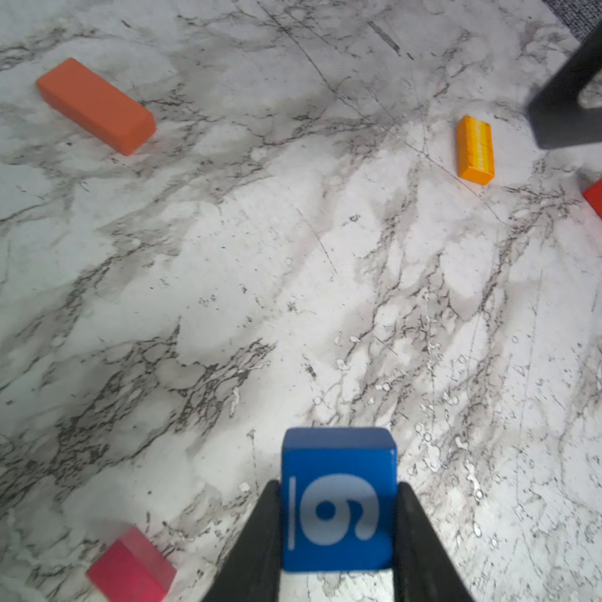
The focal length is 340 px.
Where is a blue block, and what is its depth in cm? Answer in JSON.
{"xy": [340, 485], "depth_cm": 8.4}
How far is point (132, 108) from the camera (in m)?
0.218
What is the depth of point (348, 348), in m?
0.224
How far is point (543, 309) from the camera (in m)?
0.283
